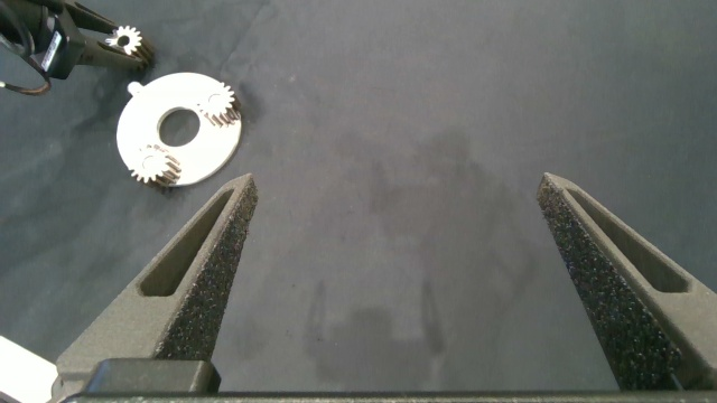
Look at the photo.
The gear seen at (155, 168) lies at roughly 40 centimeters from the camera.
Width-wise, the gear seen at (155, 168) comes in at 4 centimeters.
